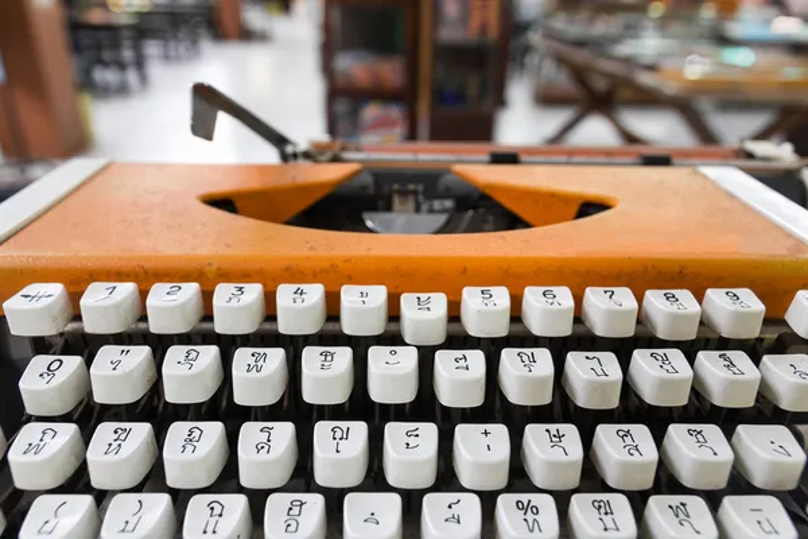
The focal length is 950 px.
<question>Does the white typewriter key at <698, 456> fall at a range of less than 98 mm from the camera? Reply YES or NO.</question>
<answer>NO.</answer>
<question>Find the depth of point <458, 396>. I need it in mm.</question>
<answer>248</answer>
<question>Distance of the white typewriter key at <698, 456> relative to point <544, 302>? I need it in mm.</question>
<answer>55</answer>
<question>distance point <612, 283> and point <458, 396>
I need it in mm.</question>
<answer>57</answer>
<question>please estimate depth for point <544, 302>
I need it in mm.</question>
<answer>253</answer>
